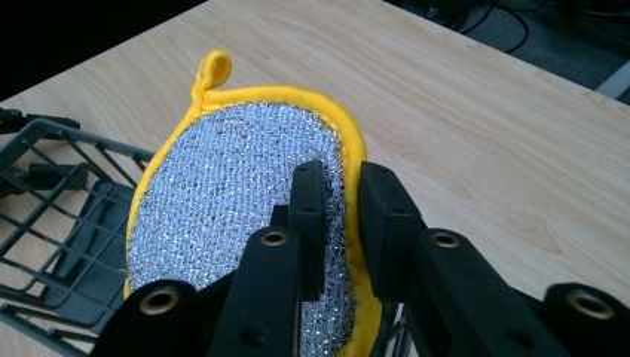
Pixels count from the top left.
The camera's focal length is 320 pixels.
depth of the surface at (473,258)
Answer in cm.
6.5 cm
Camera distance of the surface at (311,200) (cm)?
8.2 cm
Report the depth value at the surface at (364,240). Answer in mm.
92 mm
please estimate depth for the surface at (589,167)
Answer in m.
0.258 m
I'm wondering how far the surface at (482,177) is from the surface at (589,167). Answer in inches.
3.4 in
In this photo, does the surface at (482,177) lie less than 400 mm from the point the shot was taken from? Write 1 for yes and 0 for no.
1
